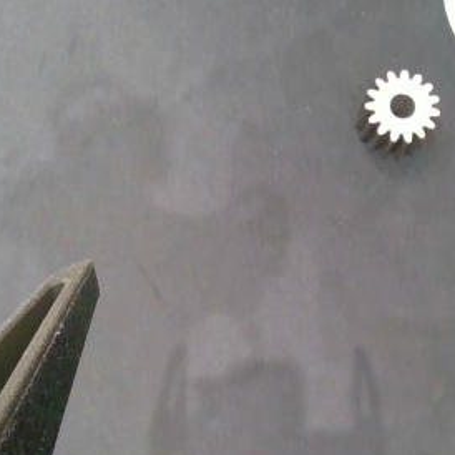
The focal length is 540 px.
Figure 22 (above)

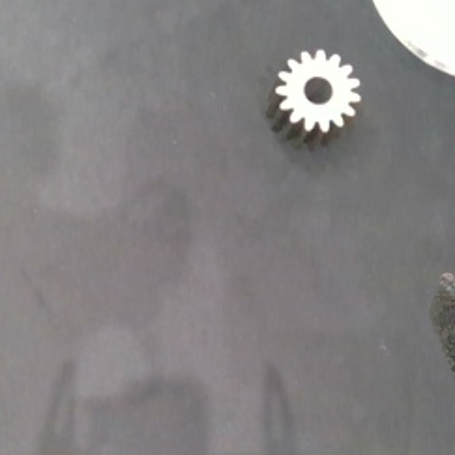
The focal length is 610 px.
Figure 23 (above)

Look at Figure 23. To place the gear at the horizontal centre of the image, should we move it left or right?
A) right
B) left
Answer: B
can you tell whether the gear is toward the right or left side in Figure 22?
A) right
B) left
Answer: A
